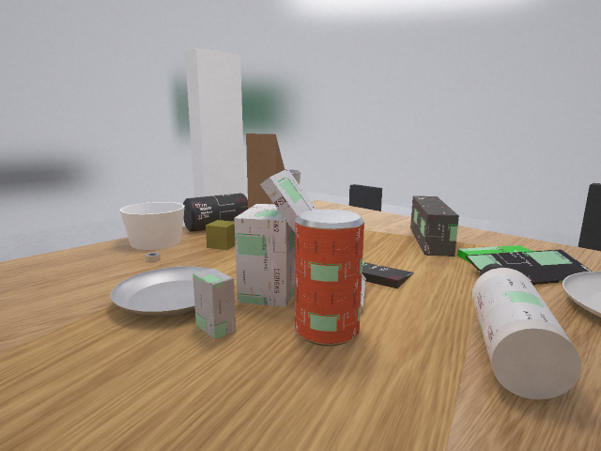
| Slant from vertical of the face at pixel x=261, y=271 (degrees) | 0 |
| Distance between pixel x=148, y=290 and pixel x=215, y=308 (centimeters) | 15 |
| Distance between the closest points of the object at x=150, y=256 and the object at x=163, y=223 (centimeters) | 5 |
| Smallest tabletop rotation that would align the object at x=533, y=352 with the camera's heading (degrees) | 17 |
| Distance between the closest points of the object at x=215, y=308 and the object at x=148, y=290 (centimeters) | 1 |
